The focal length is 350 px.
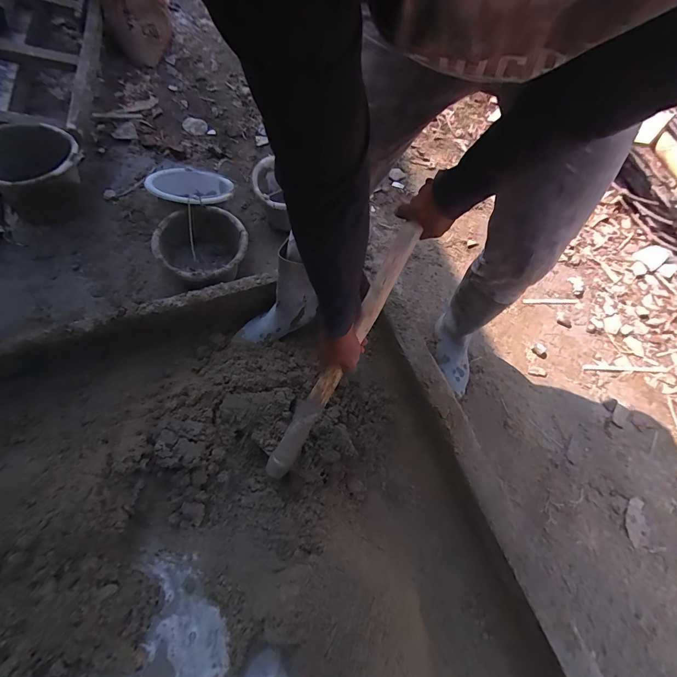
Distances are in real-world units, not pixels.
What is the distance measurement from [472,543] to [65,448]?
978 millimetres

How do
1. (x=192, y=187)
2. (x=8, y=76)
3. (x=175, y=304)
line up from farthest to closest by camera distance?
(x=8, y=76) > (x=192, y=187) > (x=175, y=304)

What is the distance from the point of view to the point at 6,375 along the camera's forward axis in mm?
919

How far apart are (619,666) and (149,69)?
262.3cm

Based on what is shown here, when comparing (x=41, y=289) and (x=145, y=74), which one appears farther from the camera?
(x=145, y=74)

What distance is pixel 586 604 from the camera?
0.819 m

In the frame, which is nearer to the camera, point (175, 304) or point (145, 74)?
point (175, 304)

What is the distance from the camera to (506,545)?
758 millimetres

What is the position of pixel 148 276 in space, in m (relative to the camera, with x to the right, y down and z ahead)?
(-0.615, -0.201, 1.132)

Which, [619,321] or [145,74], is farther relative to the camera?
[145,74]

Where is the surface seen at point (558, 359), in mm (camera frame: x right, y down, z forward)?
(695, 67, 1108)

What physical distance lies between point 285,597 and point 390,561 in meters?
0.255

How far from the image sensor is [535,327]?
115.6cm

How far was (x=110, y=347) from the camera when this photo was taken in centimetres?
92.0

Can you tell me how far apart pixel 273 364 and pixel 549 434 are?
0.806 m

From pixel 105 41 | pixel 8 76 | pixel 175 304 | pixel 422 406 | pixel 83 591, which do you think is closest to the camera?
pixel 83 591

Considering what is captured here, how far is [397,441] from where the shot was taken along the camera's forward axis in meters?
0.946

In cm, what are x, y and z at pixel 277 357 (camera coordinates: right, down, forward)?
(-17.0, 5.3, 98.6)

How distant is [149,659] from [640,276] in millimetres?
1708

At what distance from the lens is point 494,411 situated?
0.999 m

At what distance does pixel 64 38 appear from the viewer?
1.706 meters

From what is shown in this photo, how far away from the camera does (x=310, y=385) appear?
898 mm

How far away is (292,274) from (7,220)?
3.366 feet
